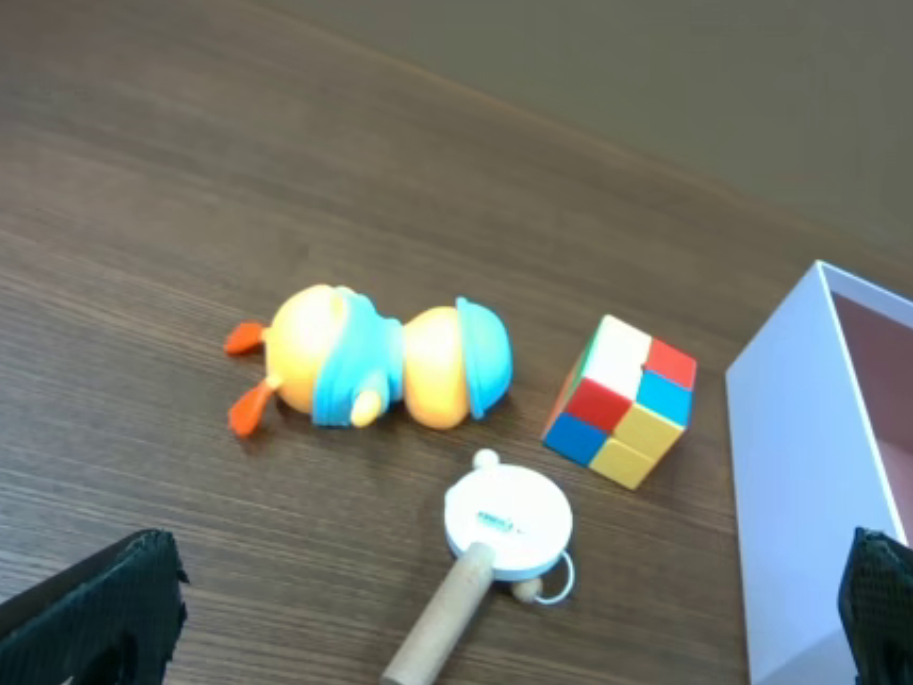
If a tool sweeps the blue-and-orange toy rightward in the camera image, does the blue-and-orange toy get closer to the colour cube at pixel <624, 403>? -> yes
If the colour cube at pixel <624, 403> were slid straight up to the top edge of the photo, would it still be in the left half? -> no
With y measured downward from the top of the image, whose center has the lower y number, the rattle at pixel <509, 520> or the wooden handle? -> the rattle
Trimming the picture strip by strip from its top, does the blue-and-orange toy survive longer than the wooden handle? -> no
Does moving the rattle leftward, as the camera sees it, eat into the gap between it and the blue-and-orange toy? -> yes
With pixel rows counted downward from the top edge, which has the larger row number, the rattle or the blue-and-orange toy? -> the rattle
